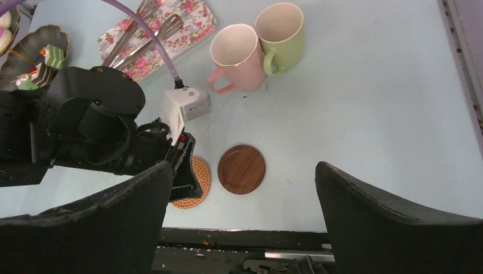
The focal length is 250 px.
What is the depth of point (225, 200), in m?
0.44
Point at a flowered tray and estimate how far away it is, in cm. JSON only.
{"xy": [141, 71], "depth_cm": 59.0}
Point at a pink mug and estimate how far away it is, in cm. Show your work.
Pixel: (235, 48)
Opposite edges: (213, 60), (263, 55)
Size in the image = sqrt((263 - 213)^2 + (60 - 55)^2) = 50 px
True size: about 8.5 cm
Depth = focal length * true size / size in the image = 250 * 8.5 / 50 = 42.5 cm
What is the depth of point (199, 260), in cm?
42.1
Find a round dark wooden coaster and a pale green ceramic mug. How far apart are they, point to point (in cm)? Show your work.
Round dark wooden coaster: at (242, 162), depth: about 44.9 cm
Pale green ceramic mug: at (279, 23), depth: about 43.3 cm
Offset in the image plane: about 25.6 cm
Depth offset = 44.9 - 43.3 = 1.6 cm
Straight-line distance = sqrt(offset in the image plane^2 + depth offset^2) = sqrt(25.6^2 + 1.6^2) = 25.6 cm
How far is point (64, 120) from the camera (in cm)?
21.5
